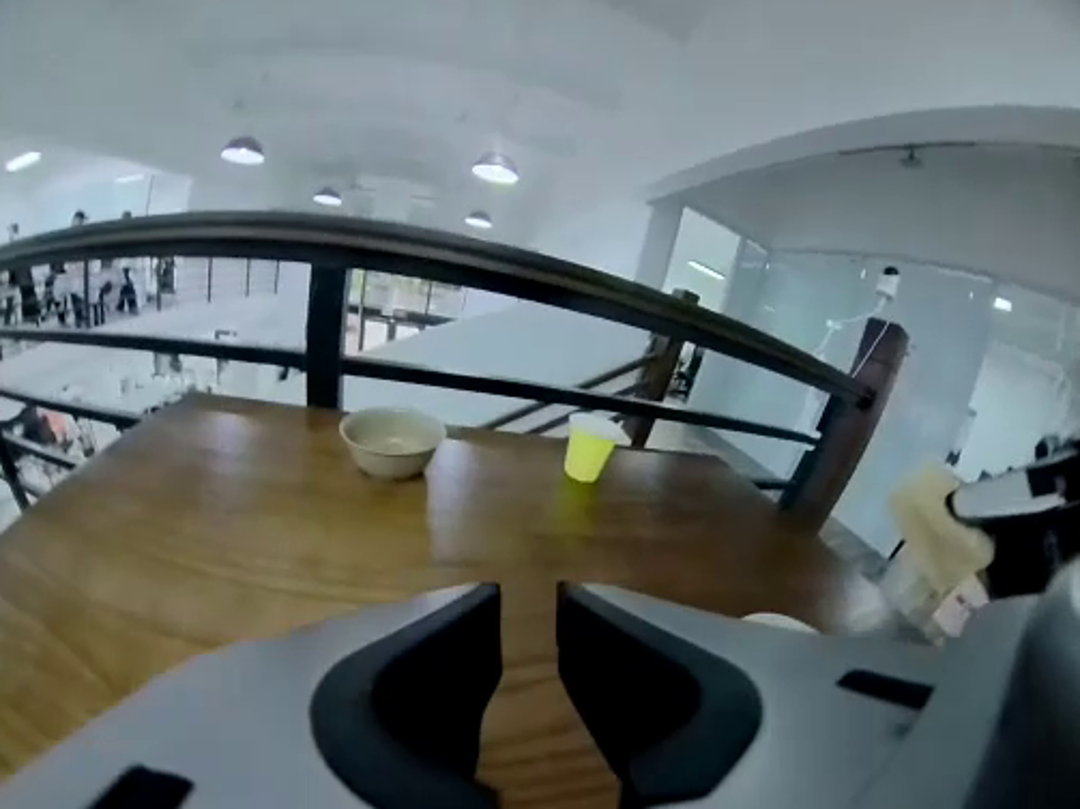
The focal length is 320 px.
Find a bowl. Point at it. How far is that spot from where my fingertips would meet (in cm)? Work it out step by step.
Where the fingertips would meet: pixel (551, 576), depth ≈ 11.0 cm
Bowl: pixel (396, 443), depth ≈ 40.9 cm
Forward = object depth - fingertip depth = 40.9 - 11.0 = 29.9 cm
Right of the fingertips ≈ -18.2 cm
Down from the fingertips ≈ -3.3 cm
Distance = sqrt(forward^2 + right^2 + down^2) = sqrt(29.9^2 + (-18.2)^2 + (-3.3)^2) = 35.2 cm
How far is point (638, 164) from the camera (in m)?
2.579
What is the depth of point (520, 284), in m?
0.523
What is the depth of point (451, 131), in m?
3.252
